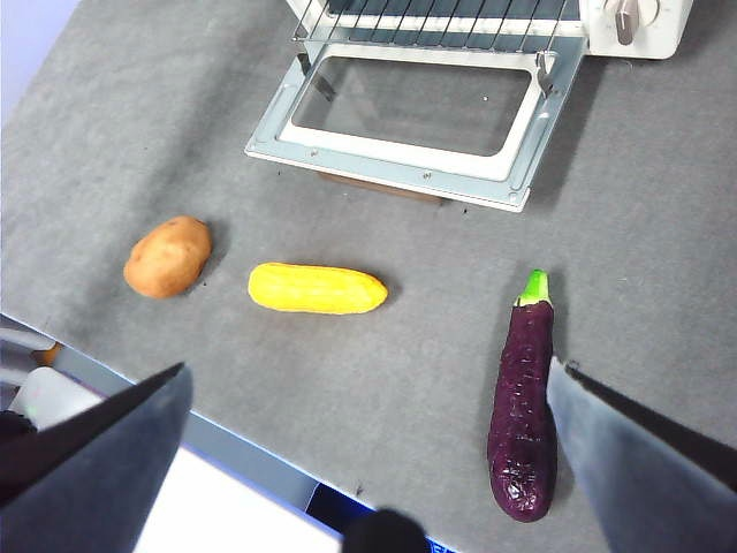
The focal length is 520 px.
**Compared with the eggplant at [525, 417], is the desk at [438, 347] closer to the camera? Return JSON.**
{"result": false}

